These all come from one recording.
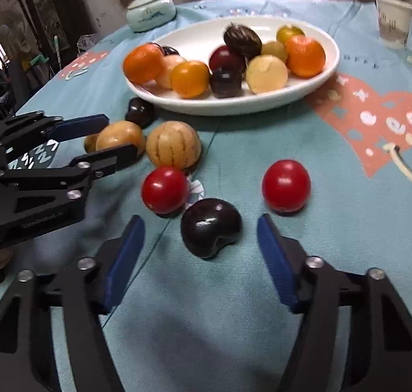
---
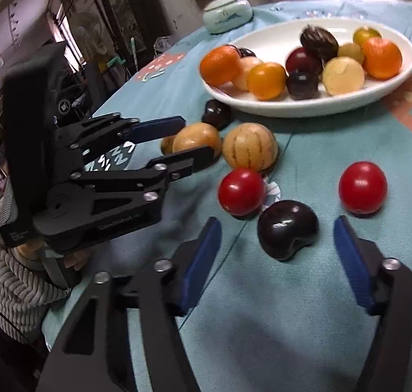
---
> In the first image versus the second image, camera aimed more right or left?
right
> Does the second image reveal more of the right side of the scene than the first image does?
no
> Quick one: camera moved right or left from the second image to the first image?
right
